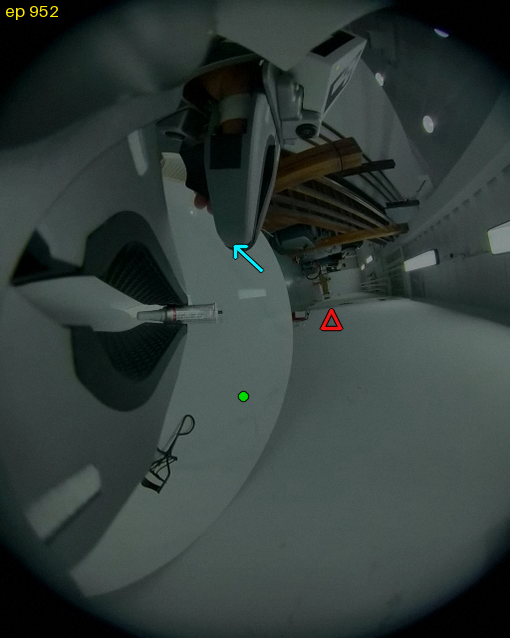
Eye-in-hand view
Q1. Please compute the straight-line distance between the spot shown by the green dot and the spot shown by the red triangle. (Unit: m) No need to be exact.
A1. 1.7m

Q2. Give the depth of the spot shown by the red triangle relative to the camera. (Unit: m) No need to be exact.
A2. 1.8m

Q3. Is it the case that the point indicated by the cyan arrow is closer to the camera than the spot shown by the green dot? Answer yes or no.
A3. Yes

